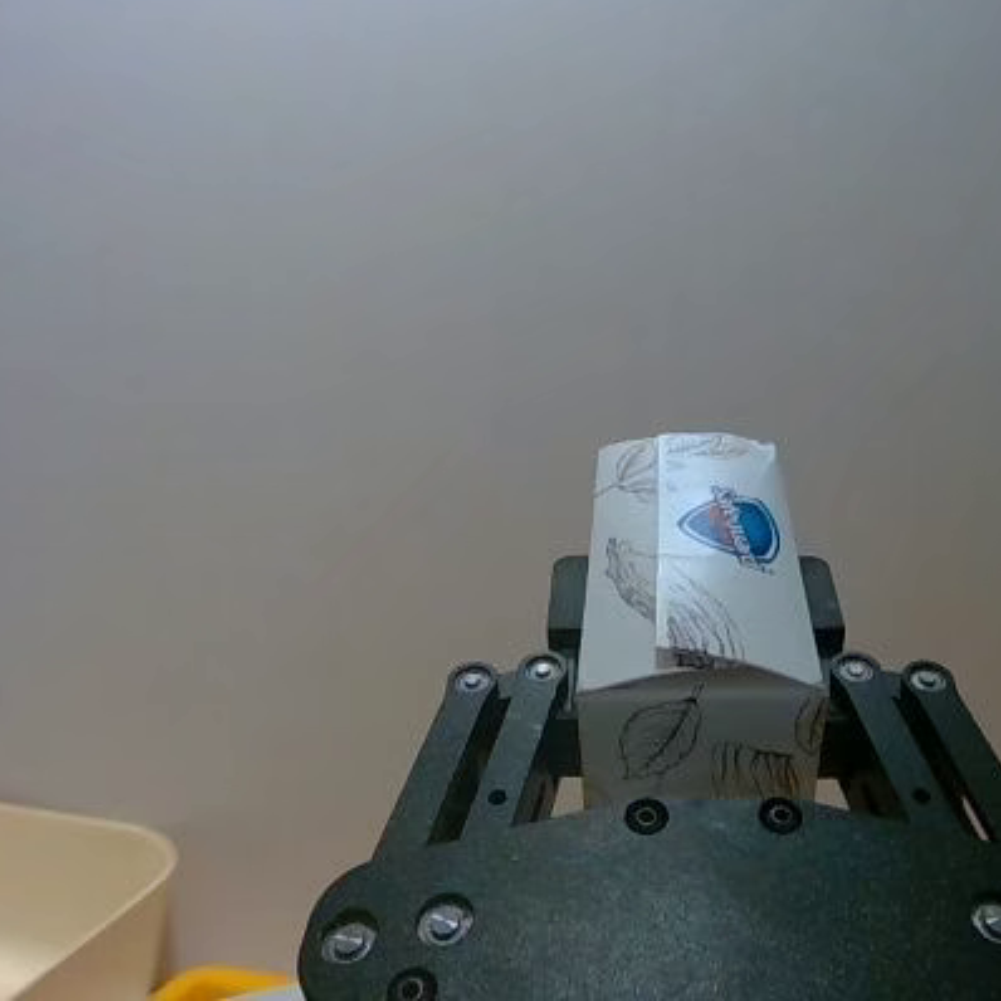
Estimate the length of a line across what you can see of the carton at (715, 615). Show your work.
Actual size ~ 3.4 cm
Opposite edges: (584, 621), (807, 612)
Apparent size = sqrt((807 - 584)**2 + (621 - 612)**2) = 223 px
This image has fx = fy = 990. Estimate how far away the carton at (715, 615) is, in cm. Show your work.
Distance = focal length * actual size / apparent size = 990 * 3.4 / 223 = 15.1 cm
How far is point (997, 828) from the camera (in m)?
0.128
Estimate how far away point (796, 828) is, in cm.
12.0
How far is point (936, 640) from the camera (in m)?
0.437
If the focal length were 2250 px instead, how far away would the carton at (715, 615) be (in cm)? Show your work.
Distance = focal length * actual size / apparent size = 2250 * 3.4 / 223 = 34.3 cm
